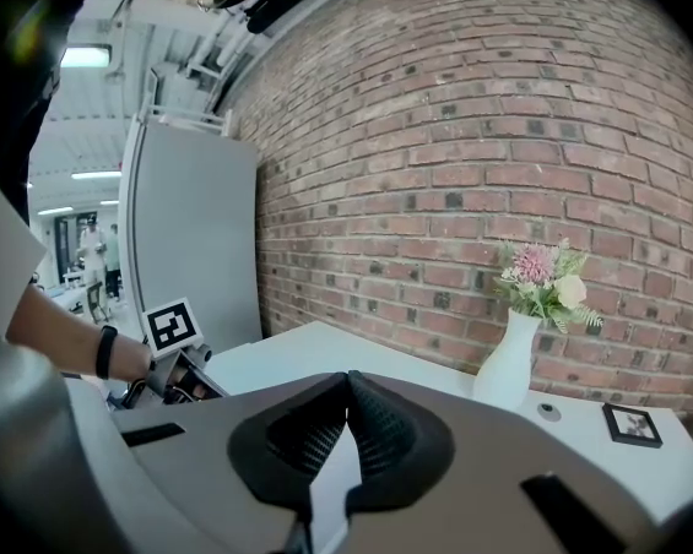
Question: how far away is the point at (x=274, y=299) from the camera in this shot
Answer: 36.2 inches.

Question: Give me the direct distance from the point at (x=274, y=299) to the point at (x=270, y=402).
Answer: 36.2 inches.

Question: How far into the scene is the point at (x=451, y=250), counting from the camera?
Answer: 15.8 inches.

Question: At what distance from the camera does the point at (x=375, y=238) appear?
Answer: 20.4 inches.

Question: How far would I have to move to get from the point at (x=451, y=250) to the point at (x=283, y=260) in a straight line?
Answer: 26.5 inches.

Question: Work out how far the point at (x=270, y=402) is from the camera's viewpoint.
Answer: 2.7 inches.

